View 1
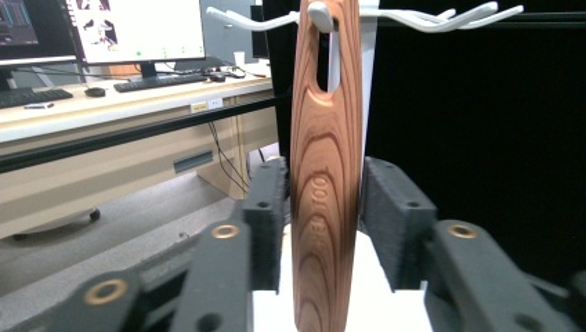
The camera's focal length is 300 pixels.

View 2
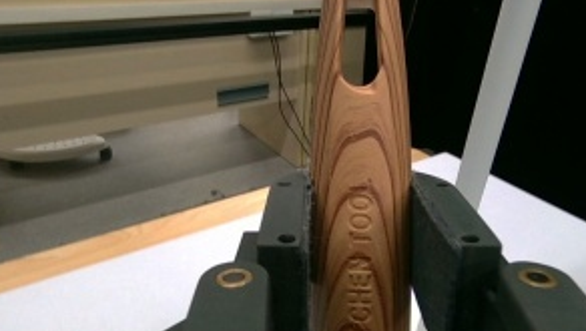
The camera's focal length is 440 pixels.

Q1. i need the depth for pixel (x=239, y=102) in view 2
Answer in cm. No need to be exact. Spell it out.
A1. one hundred sixty-four centimetres

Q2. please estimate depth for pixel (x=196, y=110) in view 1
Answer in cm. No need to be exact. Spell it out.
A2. one hundred forty centimetres

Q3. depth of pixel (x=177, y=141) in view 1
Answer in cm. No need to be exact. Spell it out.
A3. one hundred forty-three centimetres

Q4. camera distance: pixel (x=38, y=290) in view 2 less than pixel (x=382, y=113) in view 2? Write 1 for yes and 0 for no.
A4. 0

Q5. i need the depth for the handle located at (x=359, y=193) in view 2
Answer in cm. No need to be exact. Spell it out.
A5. nine centimetres

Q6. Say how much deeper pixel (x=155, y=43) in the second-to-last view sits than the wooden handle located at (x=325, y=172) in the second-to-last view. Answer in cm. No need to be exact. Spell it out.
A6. one hundred forty-one centimetres

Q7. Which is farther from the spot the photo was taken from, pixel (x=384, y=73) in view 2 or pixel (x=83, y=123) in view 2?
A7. pixel (x=83, y=123) in view 2

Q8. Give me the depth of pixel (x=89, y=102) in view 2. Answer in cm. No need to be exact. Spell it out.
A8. one hundred thirty-seven centimetres

